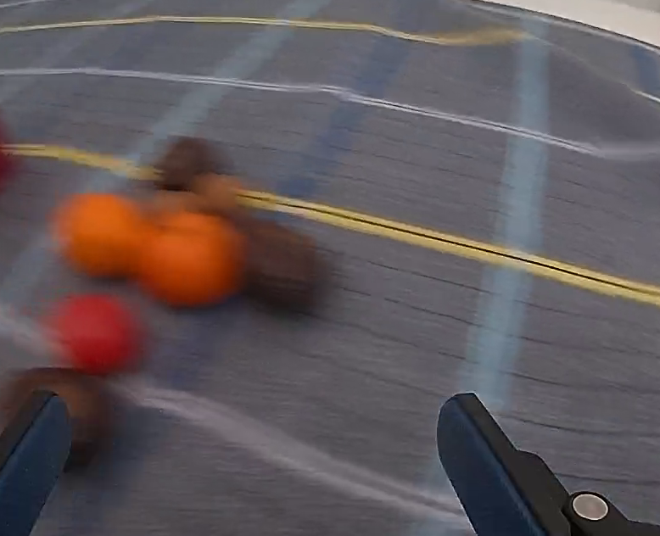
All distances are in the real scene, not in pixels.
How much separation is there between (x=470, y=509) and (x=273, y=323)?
11.8cm

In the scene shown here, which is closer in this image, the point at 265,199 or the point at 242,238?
the point at 242,238

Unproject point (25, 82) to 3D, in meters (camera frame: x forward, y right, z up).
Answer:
(0.379, -0.260, 0.163)

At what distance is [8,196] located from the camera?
10.35 inches

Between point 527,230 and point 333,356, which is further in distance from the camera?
point 527,230

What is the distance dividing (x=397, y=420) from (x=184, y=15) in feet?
1.421

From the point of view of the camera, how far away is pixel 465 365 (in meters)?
0.183

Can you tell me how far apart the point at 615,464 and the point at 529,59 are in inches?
10.67

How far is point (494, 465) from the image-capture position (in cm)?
8.6

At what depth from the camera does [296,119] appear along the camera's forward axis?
0.973ft

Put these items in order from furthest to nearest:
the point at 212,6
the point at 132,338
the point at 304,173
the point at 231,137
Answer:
the point at 212,6 > the point at 231,137 > the point at 304,173 > the point at 132,338

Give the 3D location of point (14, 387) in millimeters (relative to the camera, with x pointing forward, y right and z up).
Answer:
(156, -109, -43)

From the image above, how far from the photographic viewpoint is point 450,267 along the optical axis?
0.214 m

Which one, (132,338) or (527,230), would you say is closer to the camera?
(132,338)

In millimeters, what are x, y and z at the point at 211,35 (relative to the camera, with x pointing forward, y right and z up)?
(403, -95, 197)

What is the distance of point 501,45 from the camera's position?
34.0cm

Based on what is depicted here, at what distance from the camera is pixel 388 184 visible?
0.826 feet

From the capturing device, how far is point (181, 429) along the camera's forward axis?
6.55 inches

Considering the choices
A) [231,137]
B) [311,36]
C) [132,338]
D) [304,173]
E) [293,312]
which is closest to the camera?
[132,338]

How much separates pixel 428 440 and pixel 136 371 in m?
0.108

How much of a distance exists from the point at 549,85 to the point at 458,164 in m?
0.110

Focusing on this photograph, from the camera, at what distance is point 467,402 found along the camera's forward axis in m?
0.106

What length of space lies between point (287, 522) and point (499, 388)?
85mm
